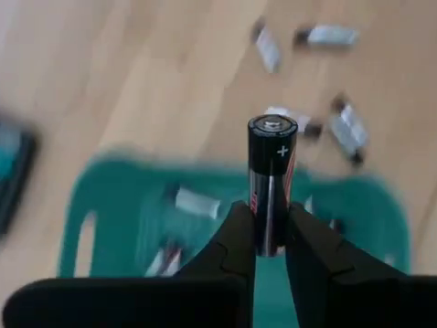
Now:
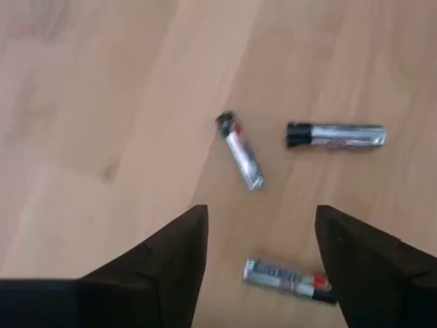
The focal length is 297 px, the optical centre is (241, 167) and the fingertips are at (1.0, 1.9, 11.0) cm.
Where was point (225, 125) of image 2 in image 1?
[255, 35]
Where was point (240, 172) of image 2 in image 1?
[263, 63]
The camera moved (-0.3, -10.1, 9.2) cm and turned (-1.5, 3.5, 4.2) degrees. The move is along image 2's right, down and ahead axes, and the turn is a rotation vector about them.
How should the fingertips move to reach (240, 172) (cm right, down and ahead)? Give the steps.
In image 1: (263, 63)
Lens distortion: small
With the camera's turn undone = (263, 63) rotated by (1.5, -3.5, -4.2) degrees = (237, 54)
Parallax in y = 54 - 172 = -118 px
Pixels from centre = 54 - 167 = -113 px
Depth = (focal length * move down - pixels from centre * move ahead) / parallax = (297 * (-10.1) - (-113) * 9.2) / (-118) = (-2999.7 - (-1039.6)) / (-118) = -1960.1 / (-118) = 16.6 cm
Right of the camera = (x - centre x) * depth / focal length = (240 - 241) * 16.6 / 297 = -0.1 cm
Down from the camera = (y - centre y) * depth / focal length = (172 - 167) * 16.6 / 297 = 0.3 cm
Offset = (right, down, depth) - fingertips = (-0.1, 0.3, 16.6) - (1.0, 1.9, 11.0) = (-1.1, -1.6, 5.6) cm
Between the fingers? no
